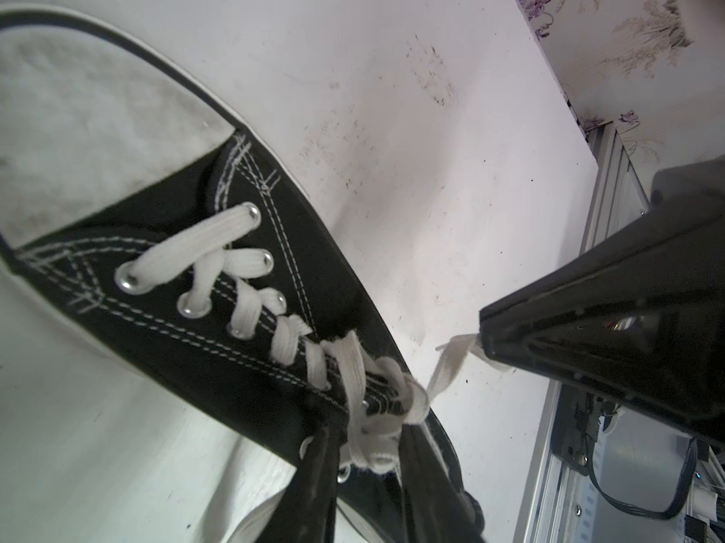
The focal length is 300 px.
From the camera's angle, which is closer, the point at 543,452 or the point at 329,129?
the point at 329,129

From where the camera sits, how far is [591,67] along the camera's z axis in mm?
383

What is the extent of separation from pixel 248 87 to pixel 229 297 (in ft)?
0.335

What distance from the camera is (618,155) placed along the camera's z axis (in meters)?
0.421

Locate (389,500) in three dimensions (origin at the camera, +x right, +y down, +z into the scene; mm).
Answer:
(12, 98, 140)

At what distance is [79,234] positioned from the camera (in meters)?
0.080

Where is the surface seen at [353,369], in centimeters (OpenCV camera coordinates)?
(-0.3, 3.1, 10.4)

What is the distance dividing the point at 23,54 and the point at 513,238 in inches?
11.25

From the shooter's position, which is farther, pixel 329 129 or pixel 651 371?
pixel 329 129

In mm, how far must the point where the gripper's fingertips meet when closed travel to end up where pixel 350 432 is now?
10

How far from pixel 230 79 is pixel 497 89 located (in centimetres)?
22.7

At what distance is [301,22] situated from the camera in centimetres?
16.2

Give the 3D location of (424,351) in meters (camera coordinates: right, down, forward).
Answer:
(0.041, 0.049, 0.198)

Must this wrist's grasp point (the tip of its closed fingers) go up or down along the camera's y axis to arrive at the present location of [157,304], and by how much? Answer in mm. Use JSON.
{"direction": "up", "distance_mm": 40}

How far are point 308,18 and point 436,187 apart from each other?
0.119 metres

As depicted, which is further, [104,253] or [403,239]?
[403,239]

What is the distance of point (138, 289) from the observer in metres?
0.090

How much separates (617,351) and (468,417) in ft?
0.440

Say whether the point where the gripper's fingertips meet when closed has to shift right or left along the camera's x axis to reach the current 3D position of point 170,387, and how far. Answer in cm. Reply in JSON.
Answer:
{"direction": "left", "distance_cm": 6.4}

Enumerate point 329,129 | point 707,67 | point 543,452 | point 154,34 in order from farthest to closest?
point 707,67 > point 543,452 > point 329,129 > point 154,34

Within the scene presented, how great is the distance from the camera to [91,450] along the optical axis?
0.359ft

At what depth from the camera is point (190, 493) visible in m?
0.125

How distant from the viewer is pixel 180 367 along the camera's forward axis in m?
0.099

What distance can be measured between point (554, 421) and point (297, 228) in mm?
299

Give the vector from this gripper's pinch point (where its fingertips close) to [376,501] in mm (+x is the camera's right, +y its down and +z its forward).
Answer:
(3, 46, 40)

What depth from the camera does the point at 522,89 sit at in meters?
0.285

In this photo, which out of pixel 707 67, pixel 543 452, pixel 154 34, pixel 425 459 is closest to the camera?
pixel 425 459
